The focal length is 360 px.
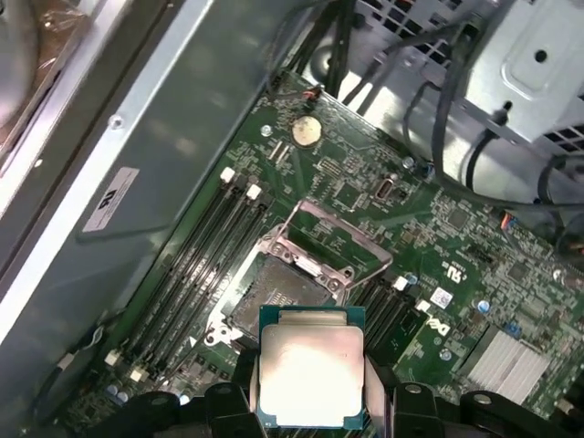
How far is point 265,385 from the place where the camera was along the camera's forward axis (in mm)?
151

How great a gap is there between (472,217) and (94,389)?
30.1 centimetres

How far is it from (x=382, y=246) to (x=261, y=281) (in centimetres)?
8.9

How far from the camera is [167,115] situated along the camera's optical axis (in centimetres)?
14.0

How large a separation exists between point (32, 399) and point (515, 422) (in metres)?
0.235

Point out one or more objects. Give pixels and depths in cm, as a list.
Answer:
- cpu (309, 374): 14.9 cm
- socket (278, 296): 25.5 cm

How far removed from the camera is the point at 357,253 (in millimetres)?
257

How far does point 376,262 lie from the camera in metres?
0.256

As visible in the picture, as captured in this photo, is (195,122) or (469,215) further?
(469,215)

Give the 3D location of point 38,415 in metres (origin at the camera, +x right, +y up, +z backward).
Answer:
(-0.152, -0.115, -0.215)

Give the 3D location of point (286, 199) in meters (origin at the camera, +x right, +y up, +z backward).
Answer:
(-0.002, 0.017, -0.255)

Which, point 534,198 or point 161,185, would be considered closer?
point 161,185

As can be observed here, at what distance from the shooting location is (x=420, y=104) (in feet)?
0.867

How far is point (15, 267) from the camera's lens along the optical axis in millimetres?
106

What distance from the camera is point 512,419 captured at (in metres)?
0.096

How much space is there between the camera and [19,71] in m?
0.262

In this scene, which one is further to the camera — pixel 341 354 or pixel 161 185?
pixel 161 185
